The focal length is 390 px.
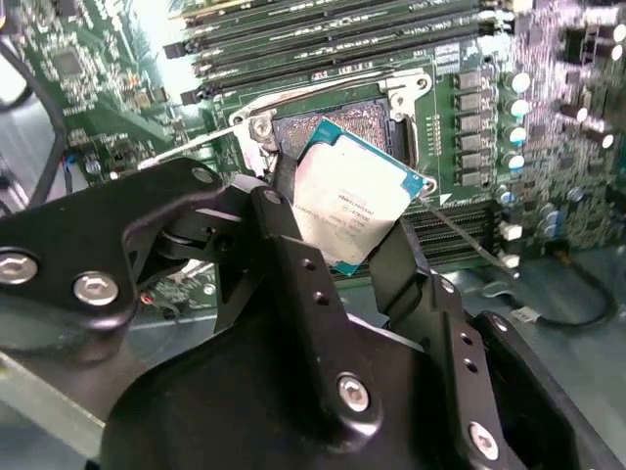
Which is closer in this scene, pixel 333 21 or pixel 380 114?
pixel 333 21

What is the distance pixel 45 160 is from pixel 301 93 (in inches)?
6.30

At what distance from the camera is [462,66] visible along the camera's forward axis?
7.32 inches

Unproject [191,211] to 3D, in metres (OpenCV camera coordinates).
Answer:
(-0.031, -0.005, 0.100)

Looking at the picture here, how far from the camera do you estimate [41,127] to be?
0.716ft

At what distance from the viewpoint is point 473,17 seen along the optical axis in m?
0.173

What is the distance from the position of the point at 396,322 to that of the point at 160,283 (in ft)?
0.600

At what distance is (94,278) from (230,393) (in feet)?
0.098

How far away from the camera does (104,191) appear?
8.5cm

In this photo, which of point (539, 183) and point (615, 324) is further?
point (539, 183)

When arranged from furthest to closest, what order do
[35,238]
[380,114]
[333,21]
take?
1. [380,114]
2. [333,21]
3. [35,238]

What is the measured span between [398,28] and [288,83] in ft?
0.187

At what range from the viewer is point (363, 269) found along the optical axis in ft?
0.795

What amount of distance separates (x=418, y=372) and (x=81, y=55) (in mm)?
206

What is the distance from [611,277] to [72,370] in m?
0.254

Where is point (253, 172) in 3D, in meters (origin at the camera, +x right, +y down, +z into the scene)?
(-0.031, -0.032, 0.208)

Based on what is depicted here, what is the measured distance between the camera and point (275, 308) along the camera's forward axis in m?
0.084

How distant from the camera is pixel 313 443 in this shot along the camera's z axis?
62 millimetres

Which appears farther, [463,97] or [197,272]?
[197,272]

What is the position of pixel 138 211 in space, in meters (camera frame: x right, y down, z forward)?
(-0.038, -0.005, 0.085)

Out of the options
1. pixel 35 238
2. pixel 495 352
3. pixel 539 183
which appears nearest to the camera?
pixel 35 238

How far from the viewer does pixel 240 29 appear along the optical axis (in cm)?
17.6

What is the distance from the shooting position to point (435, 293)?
0.117 m
